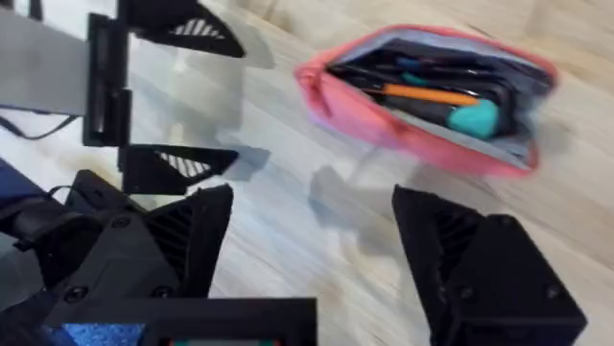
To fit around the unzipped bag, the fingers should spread 10.6cm.
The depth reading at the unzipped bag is 30.2cm.
